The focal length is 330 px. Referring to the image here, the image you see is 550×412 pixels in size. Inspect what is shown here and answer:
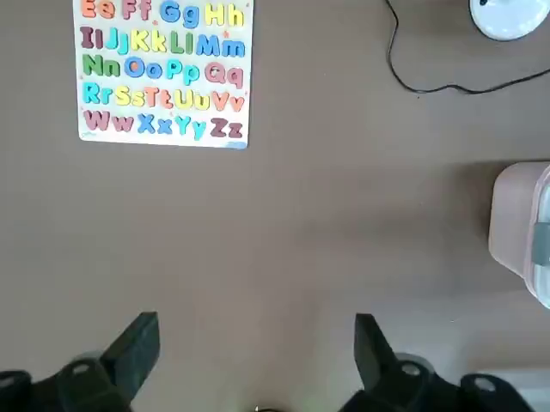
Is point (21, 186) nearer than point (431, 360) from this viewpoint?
Yes

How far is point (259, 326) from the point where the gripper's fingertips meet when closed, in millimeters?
549

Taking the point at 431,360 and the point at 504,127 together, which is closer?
the point at 504,127

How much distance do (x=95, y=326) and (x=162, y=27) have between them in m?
0.581

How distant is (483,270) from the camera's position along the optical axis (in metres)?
0.661

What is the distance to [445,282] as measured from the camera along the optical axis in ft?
2.179

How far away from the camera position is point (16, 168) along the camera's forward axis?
601 mm

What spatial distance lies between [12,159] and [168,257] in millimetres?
328

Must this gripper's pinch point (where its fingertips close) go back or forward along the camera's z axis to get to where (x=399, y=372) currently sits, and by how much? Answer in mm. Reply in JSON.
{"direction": "back", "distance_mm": 61}

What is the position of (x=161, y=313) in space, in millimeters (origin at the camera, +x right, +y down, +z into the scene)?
(-230, 206, 663)

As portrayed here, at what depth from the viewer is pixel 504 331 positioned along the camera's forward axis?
0.689m

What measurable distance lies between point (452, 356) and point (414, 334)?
0.101m

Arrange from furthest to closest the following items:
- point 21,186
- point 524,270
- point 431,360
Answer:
1. point 431,360
2. point 21,186
3. point 524,270

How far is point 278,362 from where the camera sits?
69.0 cm

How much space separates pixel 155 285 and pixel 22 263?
255 mm

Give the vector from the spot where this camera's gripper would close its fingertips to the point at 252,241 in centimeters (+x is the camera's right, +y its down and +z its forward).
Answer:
(-3.8, 0.8, 48.2)

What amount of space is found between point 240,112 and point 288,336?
44.9cm

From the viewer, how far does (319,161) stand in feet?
2.007

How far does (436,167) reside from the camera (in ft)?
2.031

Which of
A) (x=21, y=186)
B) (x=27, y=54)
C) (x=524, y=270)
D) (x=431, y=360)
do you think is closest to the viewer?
(x=524, y=270)

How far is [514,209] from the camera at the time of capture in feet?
1.805

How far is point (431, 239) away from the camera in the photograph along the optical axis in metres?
0.645

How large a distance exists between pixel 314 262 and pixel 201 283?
0.739ft

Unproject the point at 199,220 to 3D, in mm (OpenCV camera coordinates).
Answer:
(-144, 18, 627)

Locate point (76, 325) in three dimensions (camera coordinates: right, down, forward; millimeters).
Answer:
(-402, 231, 664)

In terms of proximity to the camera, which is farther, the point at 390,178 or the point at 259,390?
the point at 259,390

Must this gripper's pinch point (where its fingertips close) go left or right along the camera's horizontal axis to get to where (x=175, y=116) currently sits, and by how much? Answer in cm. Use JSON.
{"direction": "left", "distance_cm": 17.0}
